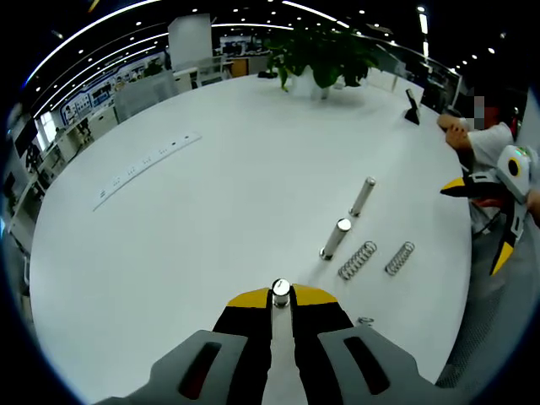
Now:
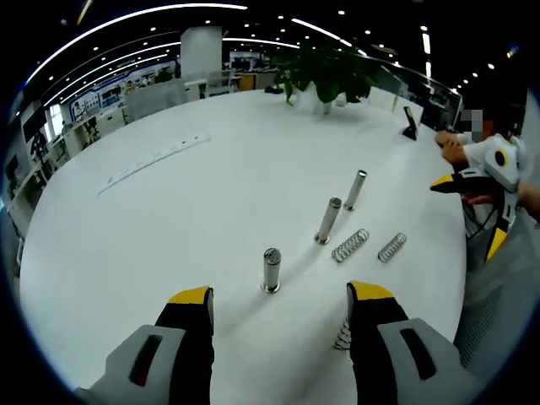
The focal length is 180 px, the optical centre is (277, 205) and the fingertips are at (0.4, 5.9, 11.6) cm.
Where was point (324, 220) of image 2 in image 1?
[331, 238]
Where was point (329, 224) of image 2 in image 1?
[336, 242]
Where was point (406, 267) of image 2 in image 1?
[413, 280]
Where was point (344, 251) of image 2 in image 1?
[351, 266]
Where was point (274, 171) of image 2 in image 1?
[272, 173]
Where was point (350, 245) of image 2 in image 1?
[357, 261]
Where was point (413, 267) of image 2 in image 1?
[418, 277]
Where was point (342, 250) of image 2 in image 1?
[349, 266]
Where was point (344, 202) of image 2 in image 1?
[351, 210]
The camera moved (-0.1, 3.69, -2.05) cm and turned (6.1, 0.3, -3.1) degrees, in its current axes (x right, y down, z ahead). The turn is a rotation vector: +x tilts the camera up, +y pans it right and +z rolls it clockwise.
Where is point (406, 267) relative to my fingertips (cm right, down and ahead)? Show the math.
Same point in image 1: (413, 280)
Lens distortion: too large to triangulate
Depth by eye ≈ 17.1 cm
Right of the camera ≈ 15.9 cm
Down from the camera ≈ 7.7 cm
From the fingertips = (right, down, depth) - fingertips = (15.9, 7.7, 17.1) - (0.4, 5.9, 11.6) = (15.5, 1.8, 5.5) cm
Would closing now pinch that exact spot? no
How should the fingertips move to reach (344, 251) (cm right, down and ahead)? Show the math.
Same point in image 1: (351, 266)
Lens distortion: too large to triangulate
Depth by eye ≈ 18.4 cm
Right of the camera ≈ 7.3 cm
Down from the camera ≈ 5.0 cm
From the fingertips = (right, down, depth) - fingertips = (7.3, 5.0, 18.4) - (0.4, 5.9, 11.6) = (6.9, -0.9, 6.8) cm
Would closing now pinch that exact spot? no
